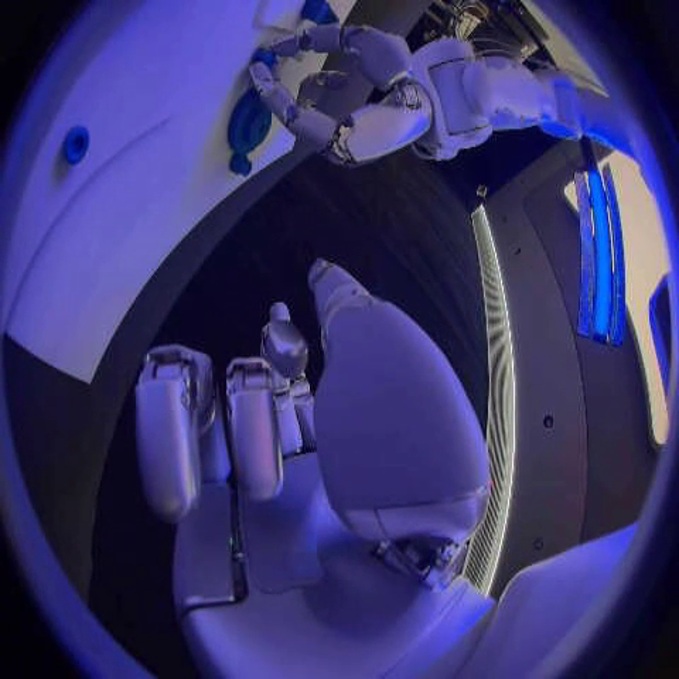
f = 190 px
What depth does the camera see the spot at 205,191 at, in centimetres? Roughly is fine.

15 cm

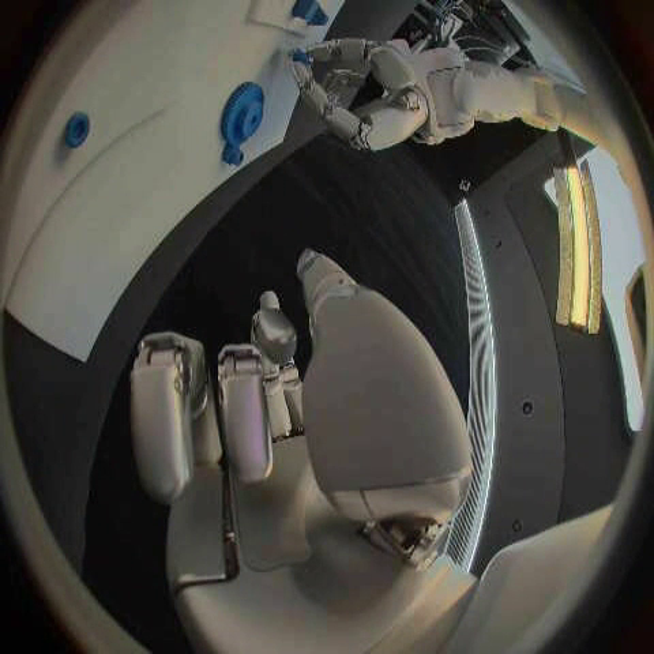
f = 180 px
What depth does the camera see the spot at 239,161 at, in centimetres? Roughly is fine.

17 cm

